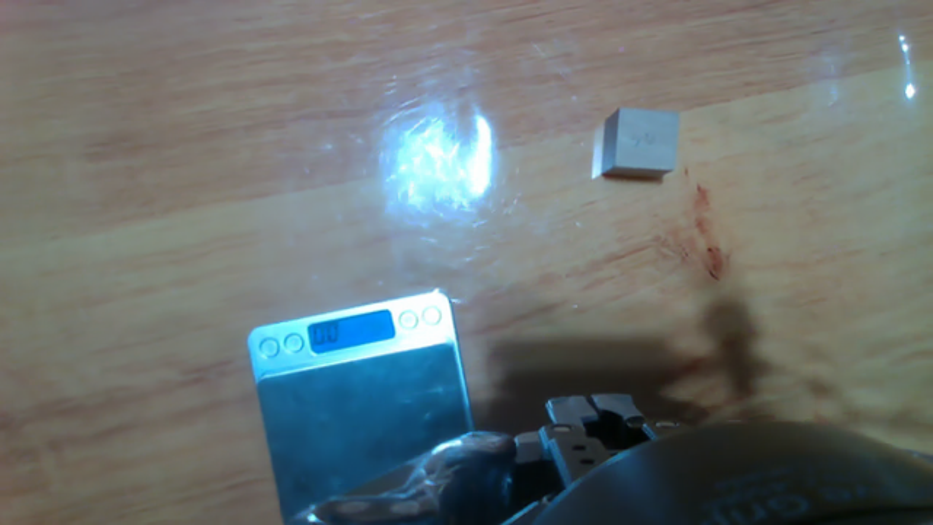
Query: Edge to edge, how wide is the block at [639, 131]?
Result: 3.2 centimetres
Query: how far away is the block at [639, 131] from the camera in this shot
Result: 32.4 centimetres
